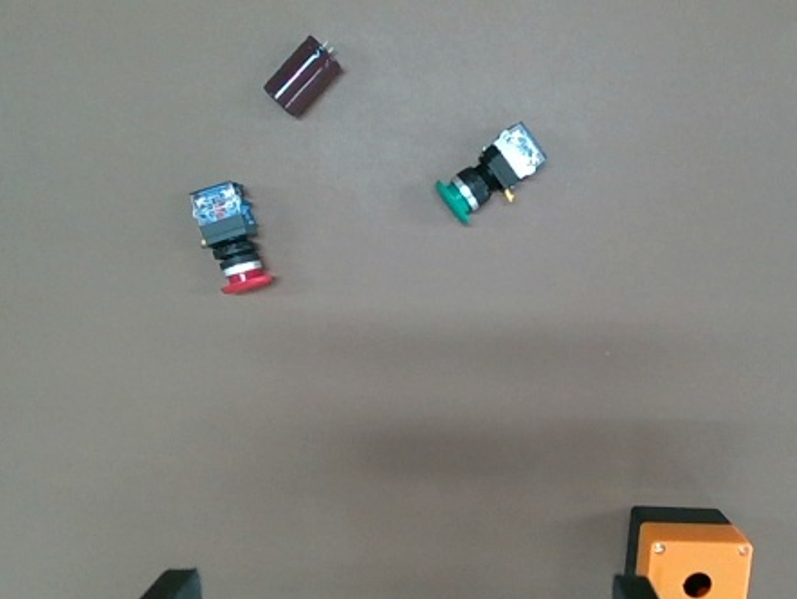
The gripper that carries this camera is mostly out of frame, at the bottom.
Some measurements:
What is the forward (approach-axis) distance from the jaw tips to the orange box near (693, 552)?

Approx. 347 mm

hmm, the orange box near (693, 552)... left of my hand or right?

Right

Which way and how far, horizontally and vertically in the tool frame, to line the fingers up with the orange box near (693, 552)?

Right: 192 mm, down: 147 mm

